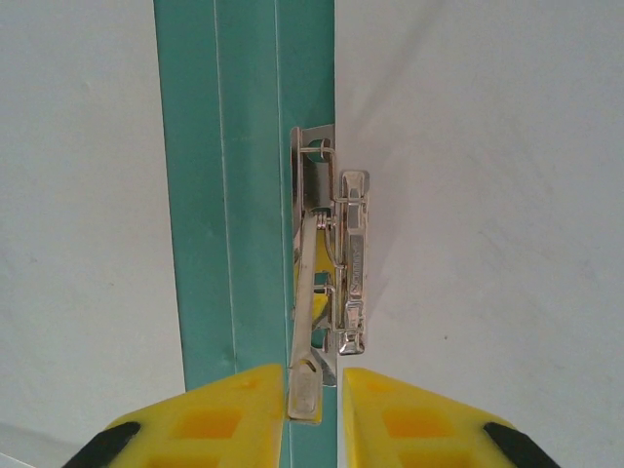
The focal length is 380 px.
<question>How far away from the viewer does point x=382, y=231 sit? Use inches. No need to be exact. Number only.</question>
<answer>6</answer>
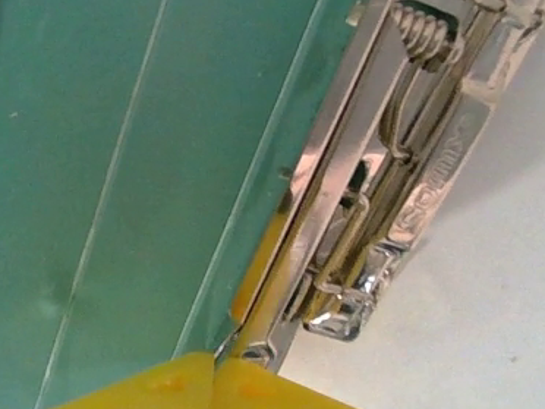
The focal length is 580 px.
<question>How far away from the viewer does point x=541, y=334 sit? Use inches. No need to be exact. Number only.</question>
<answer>5</answer>
